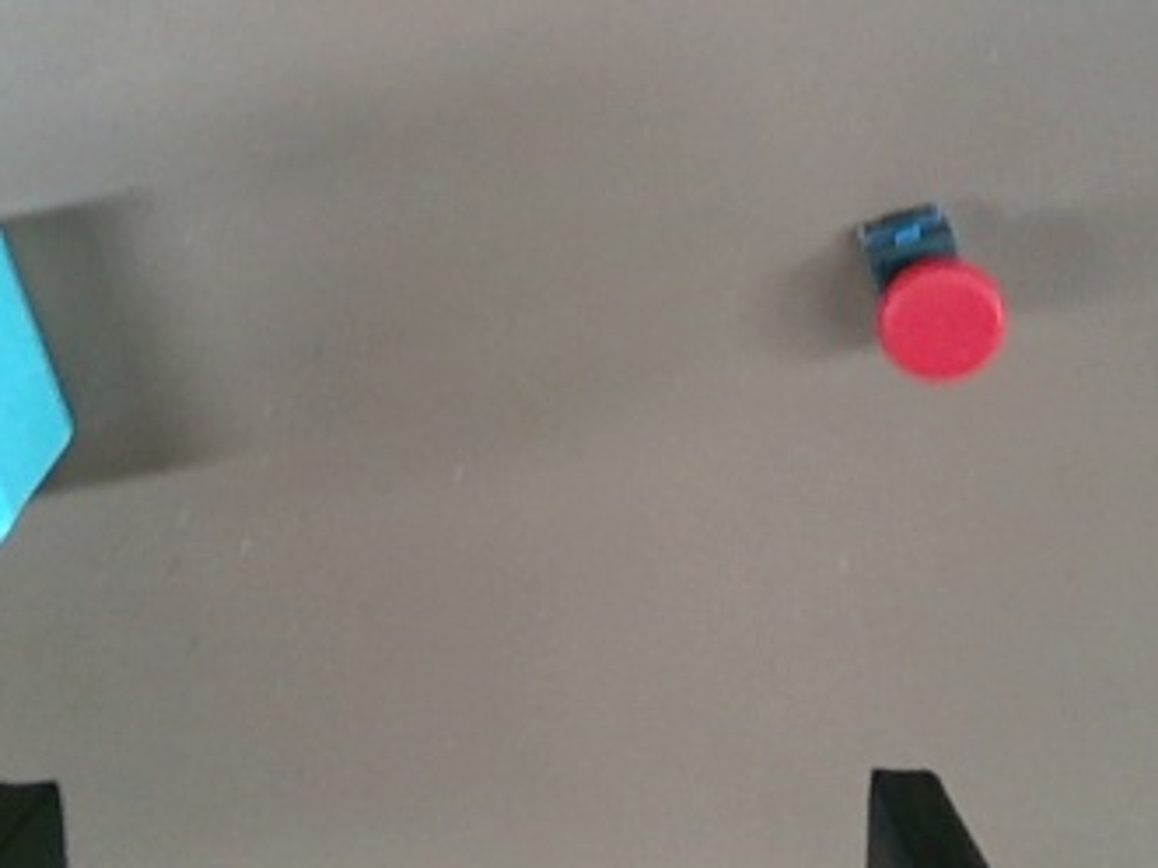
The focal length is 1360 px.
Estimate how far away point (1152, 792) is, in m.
0.539
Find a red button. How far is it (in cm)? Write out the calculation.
Pixel: (942, 316)
Endpoints: (879, 320), (1005, 320)
Apparent size = 1005 - 879 = 126 px
Actual size ≈ 3.8 cm
Depth = focal length · actual size / apparent size = 1360 · 3.8 / 126 = 41.0 cm
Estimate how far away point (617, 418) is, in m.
0.512
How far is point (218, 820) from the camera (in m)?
0.587
